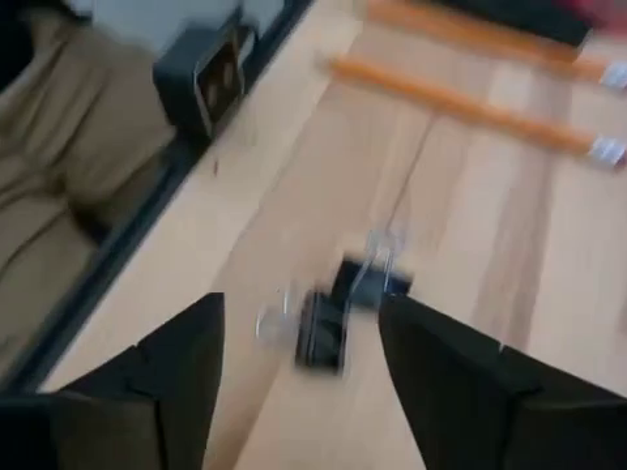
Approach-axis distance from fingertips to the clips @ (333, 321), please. about 60 mm
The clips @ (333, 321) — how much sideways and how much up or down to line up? right by 21 mm; down by 42 mm
